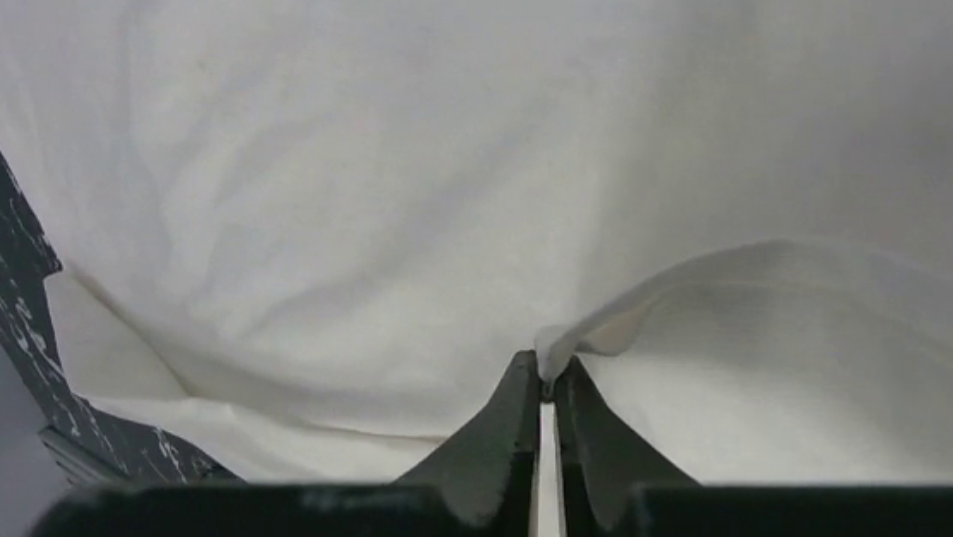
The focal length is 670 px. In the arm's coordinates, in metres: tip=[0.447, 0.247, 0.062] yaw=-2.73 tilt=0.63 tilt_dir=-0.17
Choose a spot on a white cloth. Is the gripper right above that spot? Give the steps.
White cloth: pixel (352, 122)
Going straight down, the gripper lands at: (631, 277)
Gap right in the picture ~ -0.098 m
Gap up in the picture ~ 0.026 m
Picture right, in the arm's axes = (cos(yaw), sin(yaw)) = (cos(-2.73), sin(-2.73)) = (-0.916, -0.400)
Picture up, in the arm's axes = (-sin(yaw), cos(yaw)) = (0.400, -0.916)
Move = gap right * picture right + gap up * picture up = -0.098 * (-0.916, -0.400) + 0.026 * (0.400, -0.916) = (0.100, 0.015) m
Goal = tip + move = (0.447, 0.247) + (0.100, 0.015) = (0.547, 0.262) m
Length of the move = sqrt(0.100**2 + 0.015**2) = 0.101 m
Lined up (within 0.02 m)? 0.101 >= 0.02, so no
